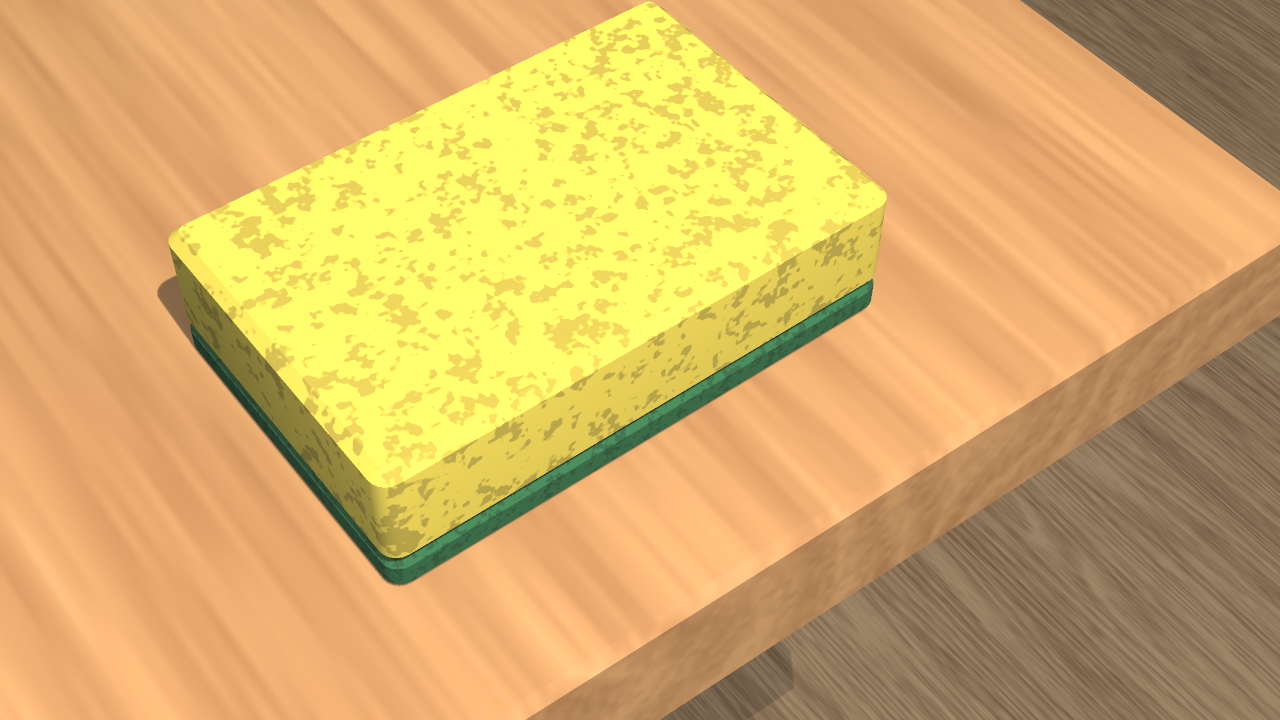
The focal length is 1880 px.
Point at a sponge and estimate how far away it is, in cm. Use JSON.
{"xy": [525, 281], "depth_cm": 29.5}
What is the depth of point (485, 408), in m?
0.278
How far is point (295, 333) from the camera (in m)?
0.287
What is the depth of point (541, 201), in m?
0.307
